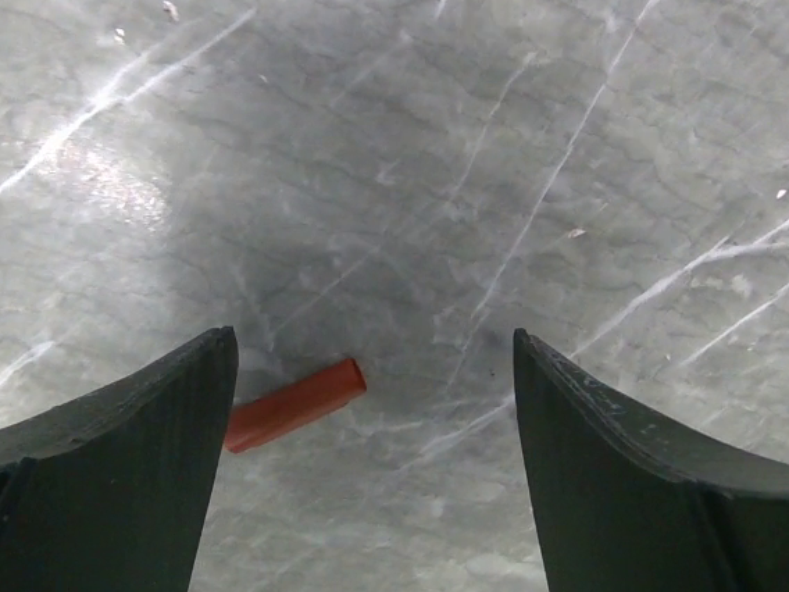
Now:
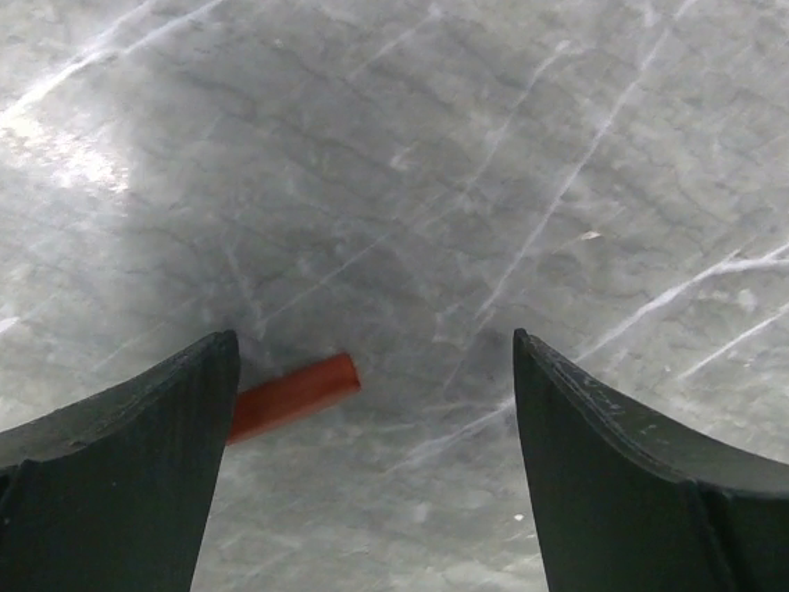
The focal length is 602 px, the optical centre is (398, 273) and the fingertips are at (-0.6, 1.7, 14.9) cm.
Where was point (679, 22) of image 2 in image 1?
[642, 25]
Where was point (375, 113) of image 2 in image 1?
[358, 134]
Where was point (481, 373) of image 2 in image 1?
[482, 371]
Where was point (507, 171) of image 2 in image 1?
[488, 178]
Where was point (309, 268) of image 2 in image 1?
[309, 281]
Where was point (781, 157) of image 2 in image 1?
[760, 144]
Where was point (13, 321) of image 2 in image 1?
[49, 345]
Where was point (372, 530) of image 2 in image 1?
[393, 525]
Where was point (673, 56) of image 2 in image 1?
[639, 57]
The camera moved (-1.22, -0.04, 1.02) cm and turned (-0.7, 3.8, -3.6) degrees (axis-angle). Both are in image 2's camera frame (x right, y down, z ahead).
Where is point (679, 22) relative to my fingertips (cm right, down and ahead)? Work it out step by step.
In image 1: (642, 25)
Lens distortion: small
With the camera's turn undone = (642, 25) rotated by (0.7, -3.8, 3.6) degrees = (613, 37)
Disparity in x = 613 − 679 = -66 px
Pixels from centre = 613 − 398 = 215 px
Depth = (focal length × move right − pixels from centre × move ahead) / disparity = (602 × (-1.22) − 215 × 1.02) / (-66) = (-734.44 − 219.3) / (-66) = -953.74 / (-66) = 14.5 cm
Right of the camera = (x − centre x) × depth / focal length = (679 − 398) × 14.5 / 602 = 6.8 cm
Down from the camera = (y − centre y) × depth / focal length = (22 − 273) × 14.5 / 602 = -6.0 cm
Offset = (right, down, depth) − fingertips = (6.8, -6.0, 14.5) − (-0.6, 1.7, 14.9) = (7.4, -7.7, -0.4) cm
If I closed now, would that point be between the fingertips? no
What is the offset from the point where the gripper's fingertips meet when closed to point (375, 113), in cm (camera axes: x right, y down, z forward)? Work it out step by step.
In image 1: (358, 134)
Lens distortion: small
With the camera's turn undone = (358, 134) rotated by (0.7, -3.8, 3.6) degrees = (327, 122)
Disparity in x = 327 − 375 = -48 px
Pixels from centre = 327 − 398 = -71 px
Depth = (focal length × move right − pixels from centre × move ahead) / disparity = (602 × (-1.22) − (-71) × 1.02) / (-48) = (-734.44 − (-72.42)) / (-48) = -662.02 / (-48) = 13.8 cm
Right of the camera = (x − centre x) × depth / focal length = (375 − 398) × 13.8 / 602 = -0.5 cm
Down from the camera = (y − centre y) × depth / focal length = (113 − 273) × 13.8 / 602 = -3.7 cm
Offset = (right, down, depth) − fingertips = (-0.5, -3.7, 13.8) − (-0.6, 1.7, 14.9) = (0.1, -5.4, -1.1) cm
If I closed now, would that point be between the fingertips? no
